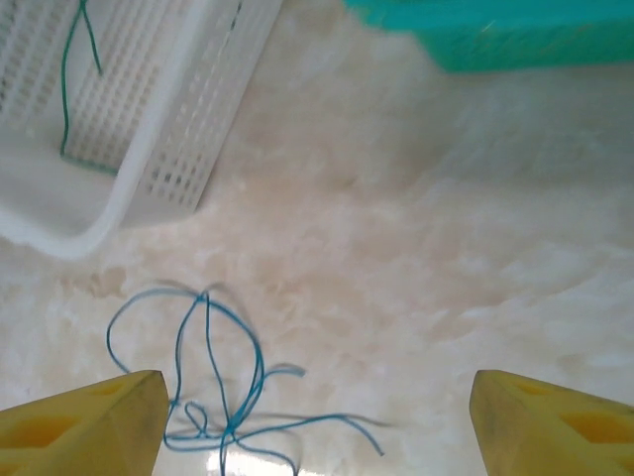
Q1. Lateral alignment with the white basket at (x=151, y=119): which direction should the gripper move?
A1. left

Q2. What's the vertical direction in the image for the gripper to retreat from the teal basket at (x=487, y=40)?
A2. down

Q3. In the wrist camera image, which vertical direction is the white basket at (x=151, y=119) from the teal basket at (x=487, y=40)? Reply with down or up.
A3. down

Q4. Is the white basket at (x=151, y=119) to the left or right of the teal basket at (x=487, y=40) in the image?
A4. left

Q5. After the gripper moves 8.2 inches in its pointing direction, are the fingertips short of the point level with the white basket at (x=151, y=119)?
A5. nope

